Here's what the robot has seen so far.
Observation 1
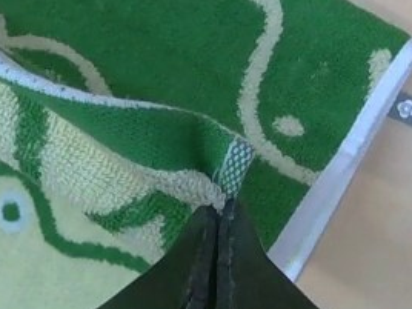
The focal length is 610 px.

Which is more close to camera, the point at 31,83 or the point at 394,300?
point at 31,83

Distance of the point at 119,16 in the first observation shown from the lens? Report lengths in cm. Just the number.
26

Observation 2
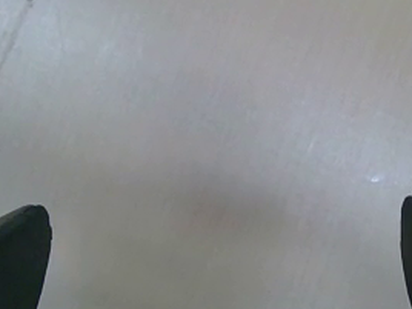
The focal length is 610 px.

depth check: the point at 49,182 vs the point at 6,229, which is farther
point at 49,182

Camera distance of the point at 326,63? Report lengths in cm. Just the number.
23

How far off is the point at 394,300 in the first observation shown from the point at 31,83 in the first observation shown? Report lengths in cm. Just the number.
18

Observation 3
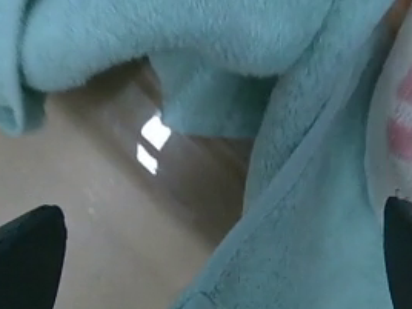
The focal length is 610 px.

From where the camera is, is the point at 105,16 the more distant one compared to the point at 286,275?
nope

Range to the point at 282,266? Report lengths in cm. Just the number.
17

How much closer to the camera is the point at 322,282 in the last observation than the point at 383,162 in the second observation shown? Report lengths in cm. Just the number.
5

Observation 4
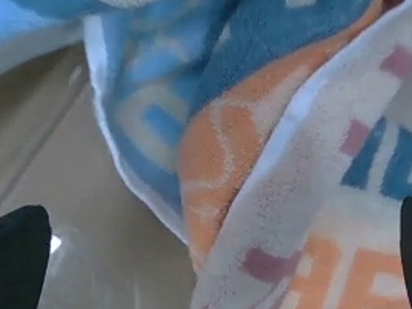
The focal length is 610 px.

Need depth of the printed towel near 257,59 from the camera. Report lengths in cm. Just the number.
18

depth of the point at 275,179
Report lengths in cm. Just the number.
18

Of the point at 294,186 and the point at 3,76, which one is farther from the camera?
point at 3,76

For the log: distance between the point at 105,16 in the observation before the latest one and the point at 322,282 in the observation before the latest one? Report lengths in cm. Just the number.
10

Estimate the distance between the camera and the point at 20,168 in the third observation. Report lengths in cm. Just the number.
24

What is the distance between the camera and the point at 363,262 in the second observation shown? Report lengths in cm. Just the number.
23

